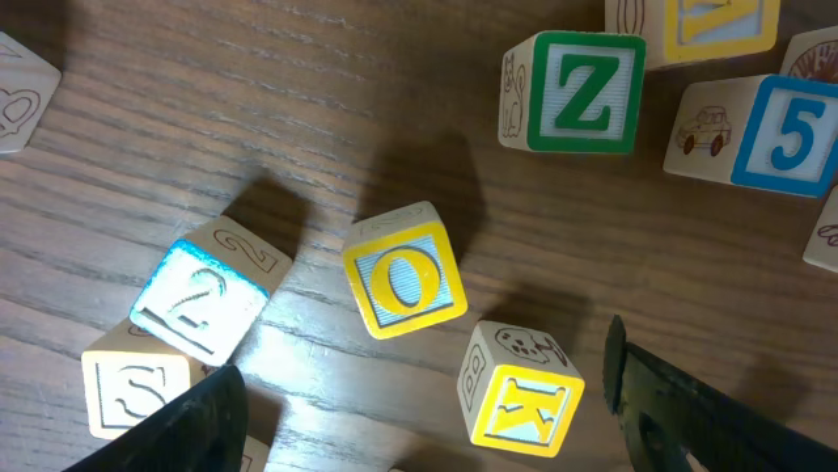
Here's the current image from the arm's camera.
Moving sideways at a steady speed, the cube @ <571, 80> would exit the picture quickest by heading which way, left or right? Return JSON. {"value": "right"}
If the block @ <400, 264> were in the middle of the frame, which direction, right or left, would the camera turn to put the cube @ <571, 80> there instead? Return JSON. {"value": "right"}
